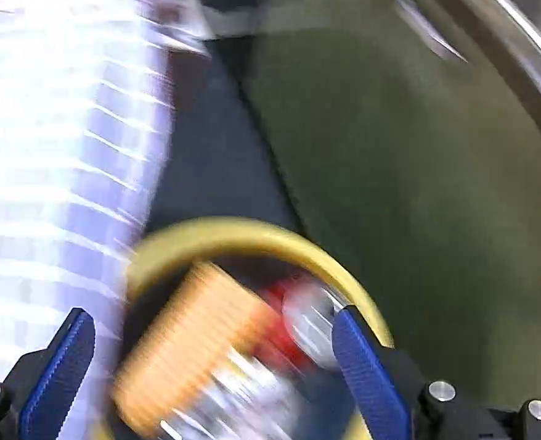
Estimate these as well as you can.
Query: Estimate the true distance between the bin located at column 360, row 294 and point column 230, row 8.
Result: 1.464 m
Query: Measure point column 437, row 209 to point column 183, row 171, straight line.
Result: 0.731 m
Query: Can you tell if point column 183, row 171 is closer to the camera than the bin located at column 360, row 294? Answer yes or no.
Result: No
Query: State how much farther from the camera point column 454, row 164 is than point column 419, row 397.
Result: 0.355 m
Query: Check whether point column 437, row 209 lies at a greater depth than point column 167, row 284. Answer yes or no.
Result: Yes
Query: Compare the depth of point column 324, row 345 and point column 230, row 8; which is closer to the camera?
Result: Point column 324, row 345
